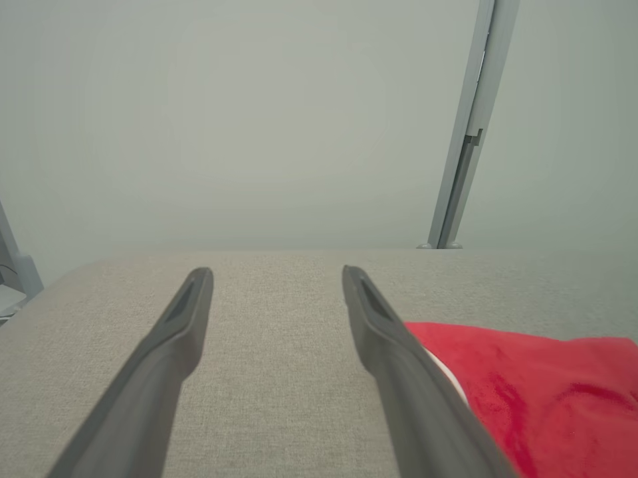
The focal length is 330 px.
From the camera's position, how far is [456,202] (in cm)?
77.2

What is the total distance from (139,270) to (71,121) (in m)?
0.364

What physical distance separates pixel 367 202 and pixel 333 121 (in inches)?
7.57

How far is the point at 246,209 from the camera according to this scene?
0.698m

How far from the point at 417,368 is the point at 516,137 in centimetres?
78.7

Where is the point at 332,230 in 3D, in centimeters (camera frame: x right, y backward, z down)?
(3.0, -75.4, -1.8)

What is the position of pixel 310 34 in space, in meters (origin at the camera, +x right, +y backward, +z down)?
(-0.015, -0.569, -0.362)

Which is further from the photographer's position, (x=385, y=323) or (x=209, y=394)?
(x=209, y=394)

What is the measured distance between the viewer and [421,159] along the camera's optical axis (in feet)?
2.314

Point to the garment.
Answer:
(555, 392)

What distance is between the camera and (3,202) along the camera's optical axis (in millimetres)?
590

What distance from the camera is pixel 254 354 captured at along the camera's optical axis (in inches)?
11.04

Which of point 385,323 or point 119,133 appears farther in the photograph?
point 119,133

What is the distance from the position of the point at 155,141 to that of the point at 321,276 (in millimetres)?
439

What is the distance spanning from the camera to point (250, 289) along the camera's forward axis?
37.3cm

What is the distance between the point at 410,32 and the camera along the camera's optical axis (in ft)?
1.961

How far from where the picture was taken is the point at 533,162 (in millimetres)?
746

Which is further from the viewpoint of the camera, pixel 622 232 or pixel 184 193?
pixel 622 232
